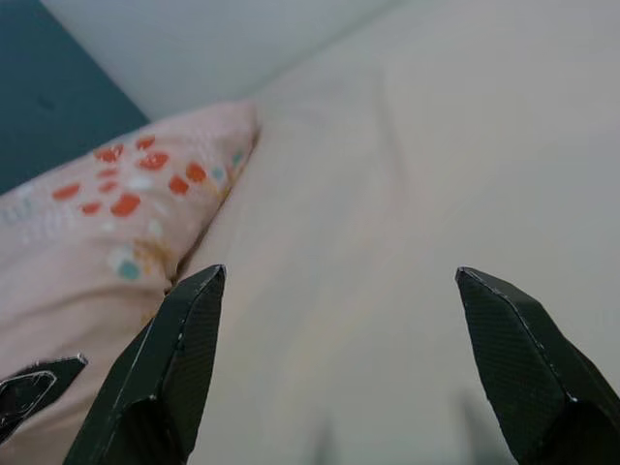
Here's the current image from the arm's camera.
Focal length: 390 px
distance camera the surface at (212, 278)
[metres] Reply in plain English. Relative to the camera, the surface at (212, 278) sits at a depth of 0.097 metres.
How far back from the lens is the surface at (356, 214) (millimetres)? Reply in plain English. In this image, the depth of the surface at (356, 214) is roughly 311 millimetres.
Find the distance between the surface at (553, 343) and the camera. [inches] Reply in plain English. The distance between the lens and the surface at (553, 343) is 2.9 inches.
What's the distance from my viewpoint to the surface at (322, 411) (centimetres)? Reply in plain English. Measured from the camera, the surface at (322, 411) is 20.1 centimetres away.
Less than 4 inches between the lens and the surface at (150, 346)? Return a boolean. true
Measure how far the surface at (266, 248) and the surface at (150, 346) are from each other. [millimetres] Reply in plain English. The surface at (266, 248) and the surface at (150, 346) are 294 millimetres apart.
